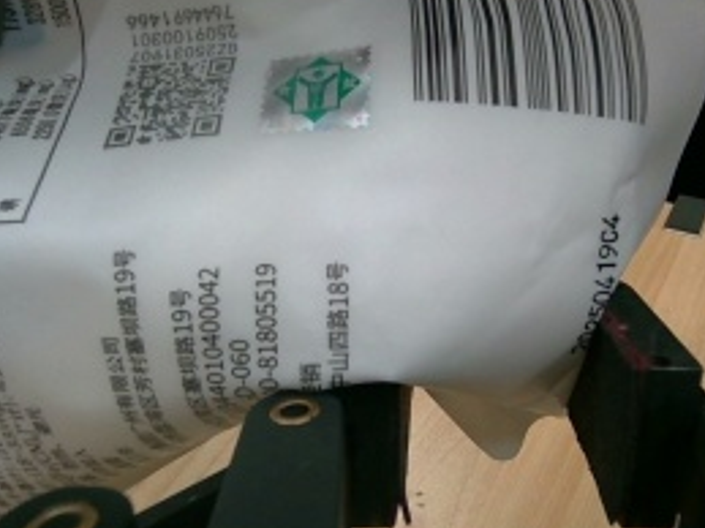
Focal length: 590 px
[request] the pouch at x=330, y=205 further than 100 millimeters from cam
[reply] no
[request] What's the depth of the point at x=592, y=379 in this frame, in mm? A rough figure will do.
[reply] 78 millimeters
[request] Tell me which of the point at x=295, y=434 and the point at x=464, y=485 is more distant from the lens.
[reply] the point at x=464, y=485
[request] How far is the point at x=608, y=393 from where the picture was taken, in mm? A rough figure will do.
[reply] 74 millimeters
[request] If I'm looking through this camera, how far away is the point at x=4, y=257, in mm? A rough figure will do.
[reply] 70 millimeters
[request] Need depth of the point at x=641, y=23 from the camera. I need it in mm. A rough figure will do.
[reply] 67 millimeters
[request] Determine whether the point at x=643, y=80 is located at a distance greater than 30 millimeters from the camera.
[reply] yes
